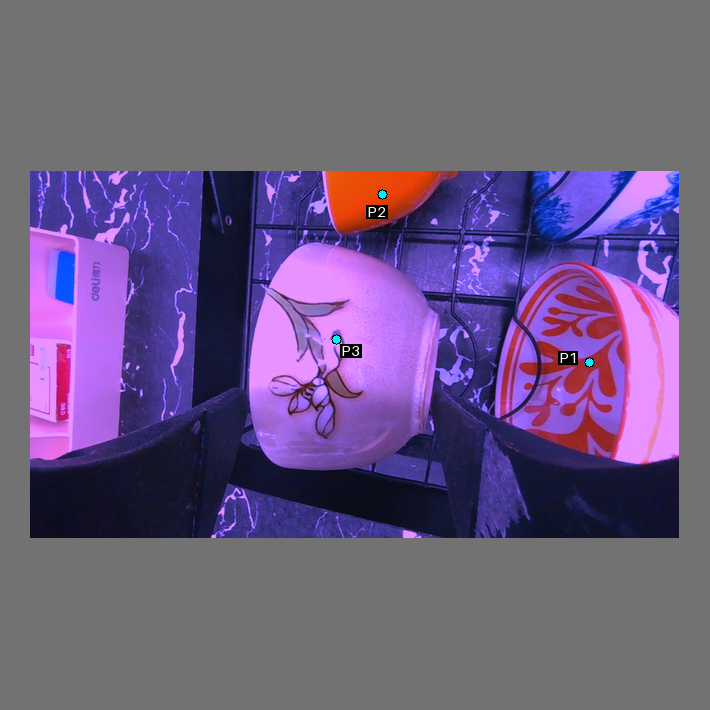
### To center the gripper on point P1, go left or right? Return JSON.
{"result": "right"}

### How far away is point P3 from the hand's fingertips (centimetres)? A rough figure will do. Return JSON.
{"result_cm": 4}

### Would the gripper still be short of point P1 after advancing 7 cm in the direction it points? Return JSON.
{"result": false}

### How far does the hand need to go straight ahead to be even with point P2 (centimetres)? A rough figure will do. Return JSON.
{"result_cm": 6}

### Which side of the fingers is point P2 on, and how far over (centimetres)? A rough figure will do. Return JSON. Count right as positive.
{"right_cm": 2}

